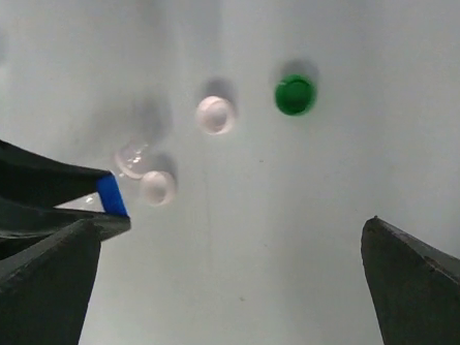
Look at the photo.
If the green cap near (295, 91) got shoved toward the white cap near (215, 111), would it move to the right from the camera's view?
No.

If this photo were flipped horizontally, left to right, would the green cap near (295, 91) be on the right or left side of the white cap near (215, 111)?
Left.

